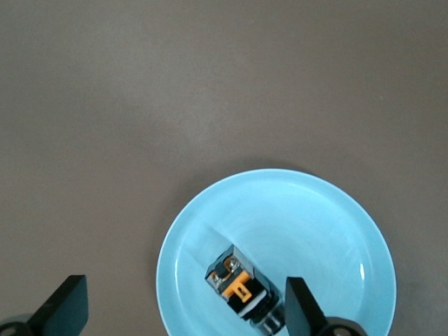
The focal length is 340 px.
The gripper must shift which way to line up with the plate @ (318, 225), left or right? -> Right
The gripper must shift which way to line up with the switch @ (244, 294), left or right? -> Right
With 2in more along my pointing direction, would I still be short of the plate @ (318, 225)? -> Yes
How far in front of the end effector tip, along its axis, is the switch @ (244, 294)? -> 8.2cm
